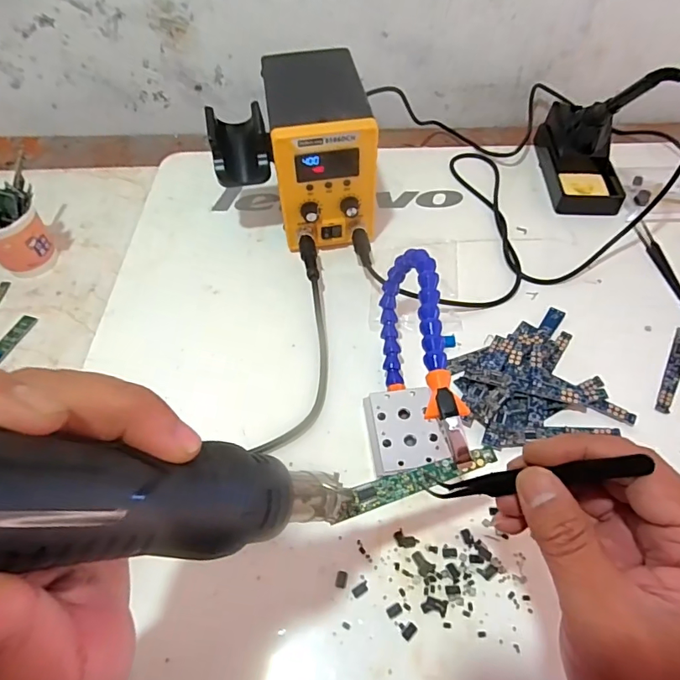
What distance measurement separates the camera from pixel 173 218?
552mm

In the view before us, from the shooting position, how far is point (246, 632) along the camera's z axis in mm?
312

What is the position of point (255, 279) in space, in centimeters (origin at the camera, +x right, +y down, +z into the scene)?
(-8.9, -6.3, 49.6)

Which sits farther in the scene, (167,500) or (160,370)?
(160,370)

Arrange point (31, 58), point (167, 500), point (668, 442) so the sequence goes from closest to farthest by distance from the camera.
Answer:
point (167, 500) → point (668, 442) → point (31, 58)

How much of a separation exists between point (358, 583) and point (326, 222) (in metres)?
0.329

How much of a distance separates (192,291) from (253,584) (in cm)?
28.3

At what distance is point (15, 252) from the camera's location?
481 millimetres

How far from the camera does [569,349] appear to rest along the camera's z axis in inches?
17.09

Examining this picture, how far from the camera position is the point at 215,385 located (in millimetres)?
419

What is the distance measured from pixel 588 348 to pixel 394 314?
0.605ft

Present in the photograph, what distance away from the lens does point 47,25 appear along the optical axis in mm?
587

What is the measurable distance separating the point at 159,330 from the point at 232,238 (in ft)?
0.467

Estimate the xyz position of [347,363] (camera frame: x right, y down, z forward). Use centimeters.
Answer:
(0.6, 2.1, 43.0)

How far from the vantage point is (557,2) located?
568 millimetres

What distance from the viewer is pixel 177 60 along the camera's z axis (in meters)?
0.618

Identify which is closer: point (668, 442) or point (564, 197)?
point (668, 442)

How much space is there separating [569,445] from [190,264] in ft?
1.366

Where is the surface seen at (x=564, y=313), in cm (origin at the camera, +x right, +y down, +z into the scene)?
(21.5, -2.5, 45.3)

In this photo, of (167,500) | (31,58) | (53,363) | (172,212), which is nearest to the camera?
(167,500)

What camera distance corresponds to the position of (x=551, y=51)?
611mm

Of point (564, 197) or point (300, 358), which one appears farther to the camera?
point (564, 197)

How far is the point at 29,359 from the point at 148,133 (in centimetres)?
40.4
